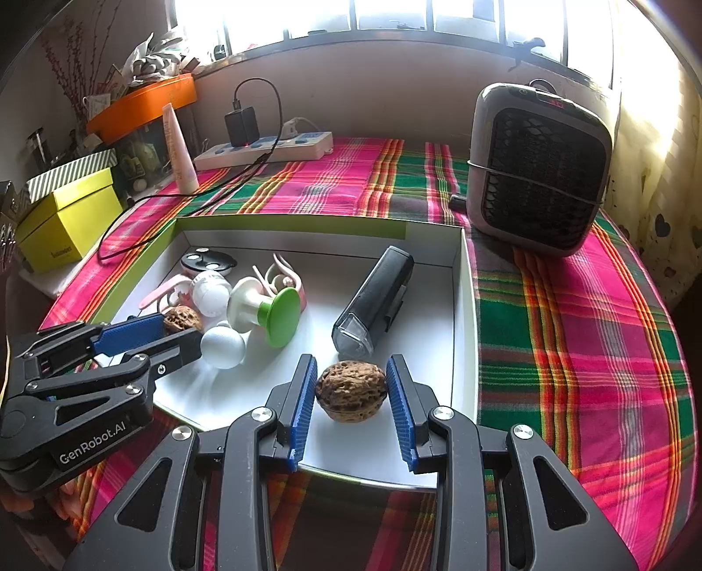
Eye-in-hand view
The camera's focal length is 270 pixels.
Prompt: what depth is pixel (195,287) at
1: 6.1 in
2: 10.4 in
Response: 1

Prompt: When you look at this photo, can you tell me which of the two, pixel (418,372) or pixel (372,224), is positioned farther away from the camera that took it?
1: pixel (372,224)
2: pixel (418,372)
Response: 1

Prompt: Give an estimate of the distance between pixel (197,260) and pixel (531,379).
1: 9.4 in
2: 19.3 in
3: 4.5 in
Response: 1

